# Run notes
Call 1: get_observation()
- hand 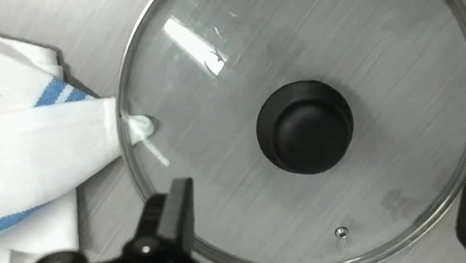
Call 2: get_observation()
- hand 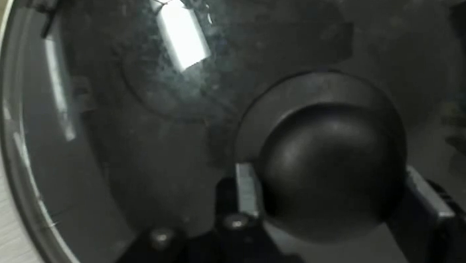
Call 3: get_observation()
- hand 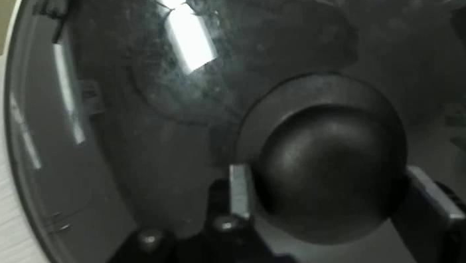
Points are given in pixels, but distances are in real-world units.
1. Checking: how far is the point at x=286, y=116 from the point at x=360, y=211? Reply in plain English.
The direct distance between the point at x=286, y=116 and the point at x=360, y=211 works out to 0.037 meters.
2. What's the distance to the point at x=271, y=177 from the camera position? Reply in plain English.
By my estimate, the point at x=271, y=177 is 0.151 meters from the camera.
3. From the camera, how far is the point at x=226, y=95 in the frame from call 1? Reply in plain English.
The range from the camera to the point at x=226, y=95 in the frame from call 1 is 0.330 meters.
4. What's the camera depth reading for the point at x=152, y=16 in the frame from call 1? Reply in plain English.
The point at x=152, y=16 in the frame from call 1 is at a depth of 0.318 meters.
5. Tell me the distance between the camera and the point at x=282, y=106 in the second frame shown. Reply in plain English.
The point at x=282, y=106 in the second frame shown sits 0.153 meters from the camera.
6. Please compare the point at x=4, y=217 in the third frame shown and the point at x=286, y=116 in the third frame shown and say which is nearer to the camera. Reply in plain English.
Of the point at x=4, y=217 in the third frame shown and the point at x=286, y=116 in the third frame shown, the lower depth value goes to the point at x=286, y=116 in the third frame shown.
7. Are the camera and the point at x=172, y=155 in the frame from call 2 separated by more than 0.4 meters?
No.
